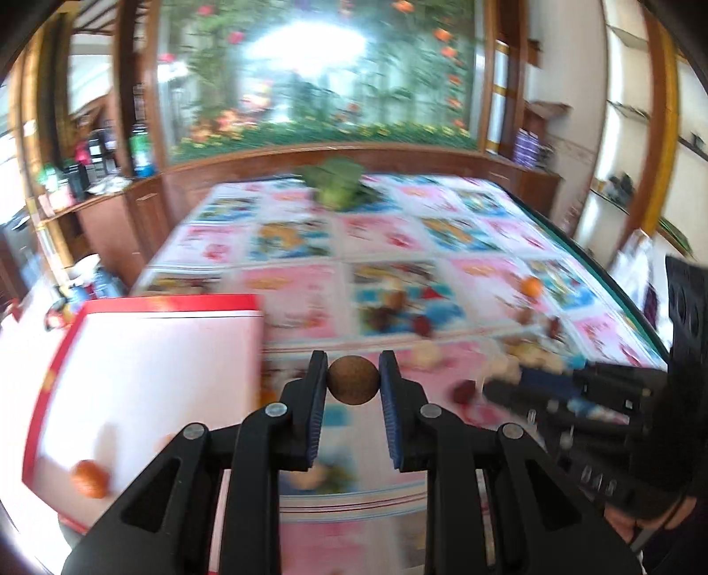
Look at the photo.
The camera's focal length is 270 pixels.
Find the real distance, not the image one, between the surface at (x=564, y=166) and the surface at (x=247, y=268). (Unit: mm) 1892 millimeters
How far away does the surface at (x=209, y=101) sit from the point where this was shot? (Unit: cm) Looks like 96.6 centimeters.
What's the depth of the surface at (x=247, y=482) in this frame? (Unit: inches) 1.8 inches, roughly.
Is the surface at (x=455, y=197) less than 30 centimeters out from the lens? No.
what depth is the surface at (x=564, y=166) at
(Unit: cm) Approximately 120.0 centimeters.
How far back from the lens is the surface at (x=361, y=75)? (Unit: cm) It's 104.3 centimeters away.
